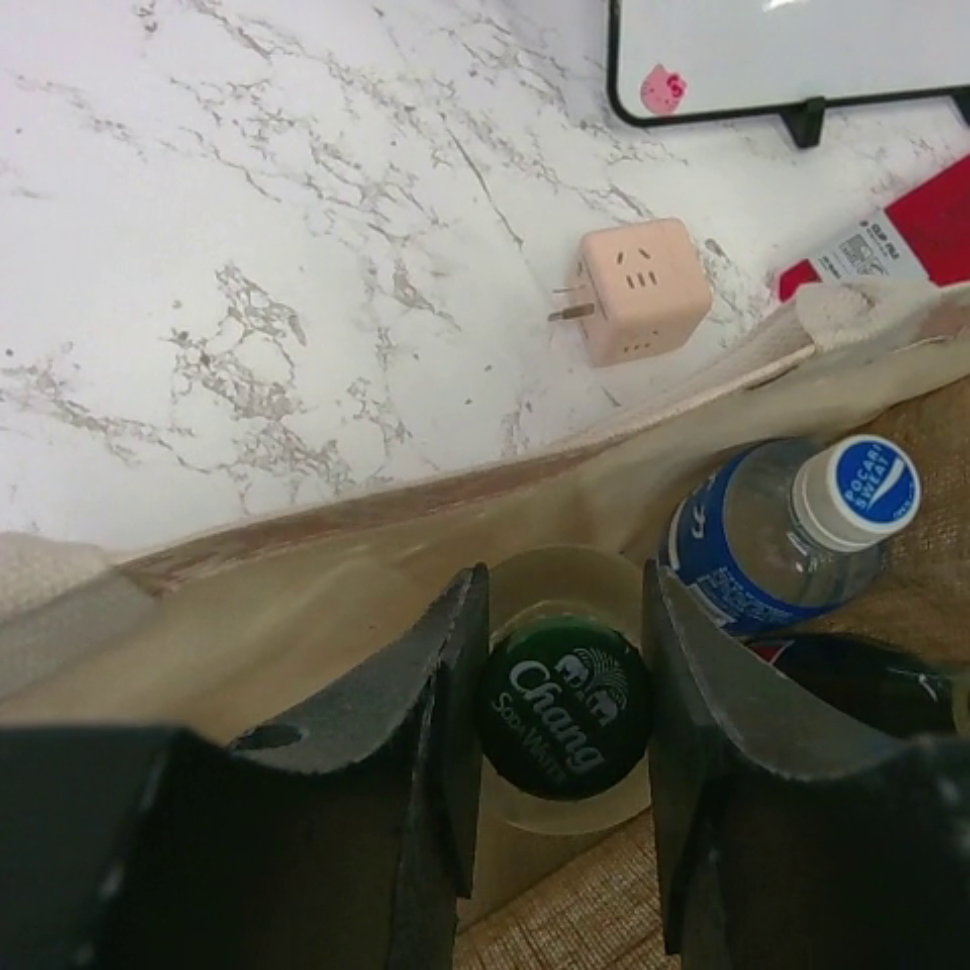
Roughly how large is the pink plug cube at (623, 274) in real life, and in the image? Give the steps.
True span ~ 7.4 cm
Edges: (612, 226), (643, 358)
Span in pixels = sqrt((643 - 612)**2 + (358 - 226)**2) = 136 px
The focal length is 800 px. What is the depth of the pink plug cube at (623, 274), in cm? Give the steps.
Distance = focal length * true span / span in pixels = 800 * 7.4 / 136 = 43.5 cm
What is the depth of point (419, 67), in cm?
48.0
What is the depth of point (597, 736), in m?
0.118
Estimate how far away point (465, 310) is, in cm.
44.1
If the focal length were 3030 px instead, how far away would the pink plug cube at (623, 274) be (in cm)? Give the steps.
Distance = focal length * true span / span in pixels = 3030 * 7.4 / 136 = 164.9 cm
